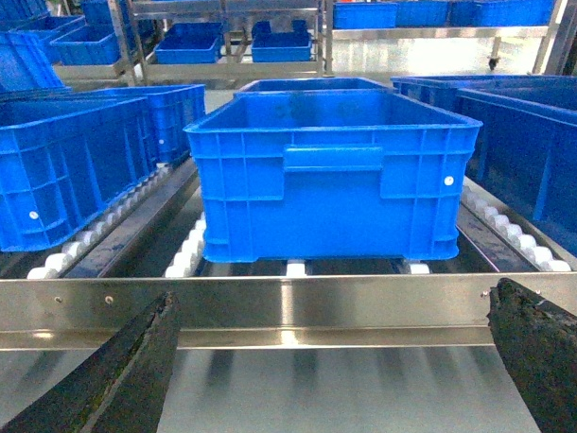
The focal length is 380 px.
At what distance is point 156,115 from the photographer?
2.862ft

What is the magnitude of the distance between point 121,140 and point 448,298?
627mm

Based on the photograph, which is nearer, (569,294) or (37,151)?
(569,294)

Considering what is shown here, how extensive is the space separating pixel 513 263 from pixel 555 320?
408 mm

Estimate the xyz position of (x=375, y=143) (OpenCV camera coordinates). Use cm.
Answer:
(9.2, -7.8, 40.5)

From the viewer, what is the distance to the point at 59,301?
431 mm

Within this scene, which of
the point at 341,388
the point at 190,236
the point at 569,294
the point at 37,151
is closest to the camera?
the point at 569,294

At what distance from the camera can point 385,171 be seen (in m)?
0.419

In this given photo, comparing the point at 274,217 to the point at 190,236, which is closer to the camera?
the point at 274,217

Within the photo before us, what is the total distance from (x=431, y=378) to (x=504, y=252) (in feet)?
1.293

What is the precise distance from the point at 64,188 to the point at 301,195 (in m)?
0.353

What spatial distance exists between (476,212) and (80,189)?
64.7 centimetres

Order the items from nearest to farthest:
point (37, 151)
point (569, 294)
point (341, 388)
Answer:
point (569, 294) < point (37, 151) < point (341, 388)

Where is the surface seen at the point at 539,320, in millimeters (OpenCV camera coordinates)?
(63, 26, 94)

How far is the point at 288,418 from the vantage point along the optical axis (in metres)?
0.676

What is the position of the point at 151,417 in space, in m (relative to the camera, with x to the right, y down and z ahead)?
(-0.031, 0.045, 0.084)

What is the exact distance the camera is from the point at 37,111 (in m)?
0.870

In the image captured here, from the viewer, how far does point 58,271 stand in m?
0.503

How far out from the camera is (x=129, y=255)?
0.498 meters

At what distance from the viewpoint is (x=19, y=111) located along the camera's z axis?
2.827ft

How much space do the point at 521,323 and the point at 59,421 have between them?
0.410 ft

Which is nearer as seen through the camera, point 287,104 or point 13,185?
point 13,185

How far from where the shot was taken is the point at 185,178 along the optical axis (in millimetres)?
791
